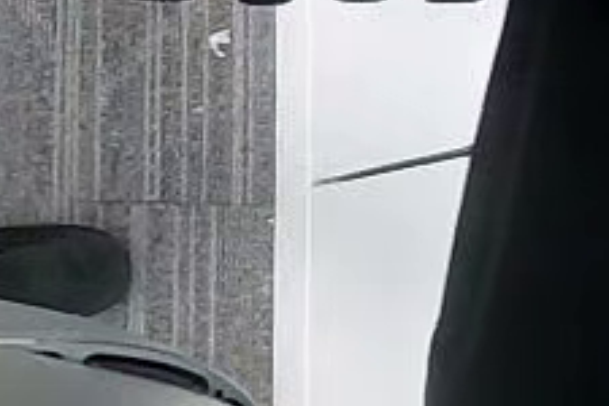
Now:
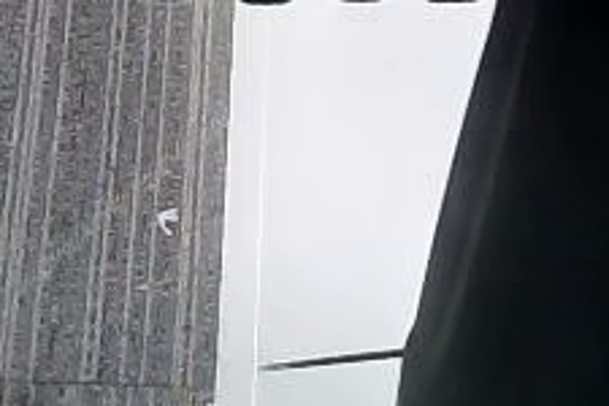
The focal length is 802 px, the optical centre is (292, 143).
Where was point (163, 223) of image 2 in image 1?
[215, 45]
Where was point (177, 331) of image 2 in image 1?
[235, 152]
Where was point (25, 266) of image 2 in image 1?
[82, 92]
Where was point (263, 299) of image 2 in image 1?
[315, 116]
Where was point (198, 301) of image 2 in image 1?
[254, 123]
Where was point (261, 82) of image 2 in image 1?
out of view
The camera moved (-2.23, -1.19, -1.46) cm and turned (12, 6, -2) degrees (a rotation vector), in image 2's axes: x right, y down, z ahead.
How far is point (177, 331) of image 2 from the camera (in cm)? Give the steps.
Match in image 1: (235, 152)
Lens distortion: small
Without the rotation = (235, 152) rotated by (-12, -6, 2) degrees = (144, 321)
Disparity in x = 144 - 177 = -33 px
Pixels from centre = 144 - 292 = -148 px
Depth = (focal length * move right - pixels from centre * move ahead) / disparity = (802 * (-2.23) - (-148) * (-1.46)) / (-33) = (-1788.46 - 216.08) / (-33) = -2004.54 / (-33) = 60.7 cm
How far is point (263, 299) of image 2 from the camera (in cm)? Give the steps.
Match in image 1: (315, 116)
Lens distortion: small
Without the rotation = (315, 116) rotated by (-12, -6, 2) degrees = (228, 285)
Disparity in x = 228 - 263 = -35 px
Pixels from centre = 228 - 292 = -64 px
Depth = (focal length * move right - pixels from centre * move ahead) / disparity = (802 * (-2.23) - (-64) * (-1.46)) / (-35) = (-1788.46 - 93.44) / (-35) = -1881.9 / (-35) = 53.8 cm
